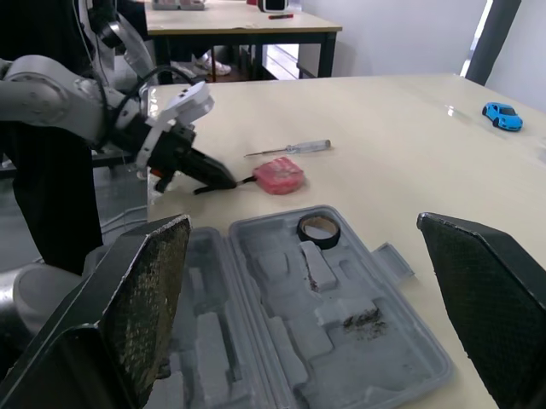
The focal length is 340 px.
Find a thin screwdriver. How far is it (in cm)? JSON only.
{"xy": [319, 145], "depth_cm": 49.5}
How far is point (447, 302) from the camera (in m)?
0.088
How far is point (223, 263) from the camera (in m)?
0.300
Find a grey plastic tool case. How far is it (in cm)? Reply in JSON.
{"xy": [262, 340], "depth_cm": 24.1}
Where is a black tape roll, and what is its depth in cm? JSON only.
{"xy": [321, 221], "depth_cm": 34.9}
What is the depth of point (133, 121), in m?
0.363
